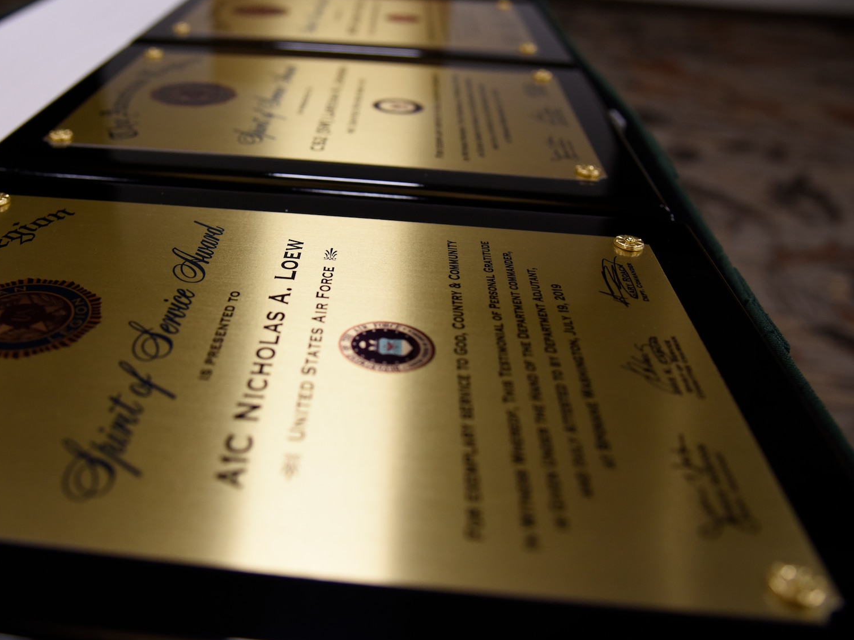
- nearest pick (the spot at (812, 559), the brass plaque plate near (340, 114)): The spot at (812, 559).
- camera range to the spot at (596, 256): 13.7 inches.
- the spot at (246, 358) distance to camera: 11.5 inches.
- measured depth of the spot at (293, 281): 12.9 inches.
